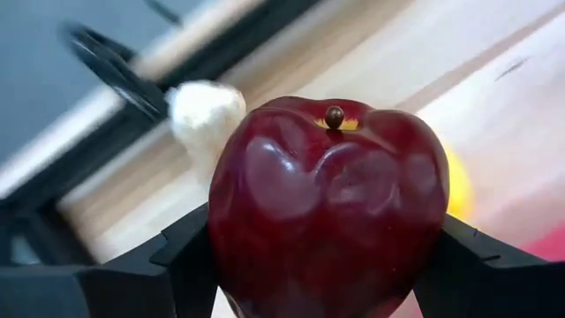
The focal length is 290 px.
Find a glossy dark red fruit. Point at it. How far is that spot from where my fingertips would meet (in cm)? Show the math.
Where the fingertips would meet: pixel (310, 211), depth ~ 11.0 cm
Glossy dark red fruit: pixel (328, 208), depth ~ 6.0 cm
Forward = object depth - fingertip depth = 6.0 - 11.0 = -5.0 cm
Right of the fingertips ~ -0.1 cm
Down from the fingertips ~ -0.9 cm
Distance = sqrt(forward**2 + right**2 + down**2) = sqrt((-5.0)**2 + (-0.1)**2 + (-0.9)**2) = 5.1 cm
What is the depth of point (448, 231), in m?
0.074
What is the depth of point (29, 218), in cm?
19.9
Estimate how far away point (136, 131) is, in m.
0.197
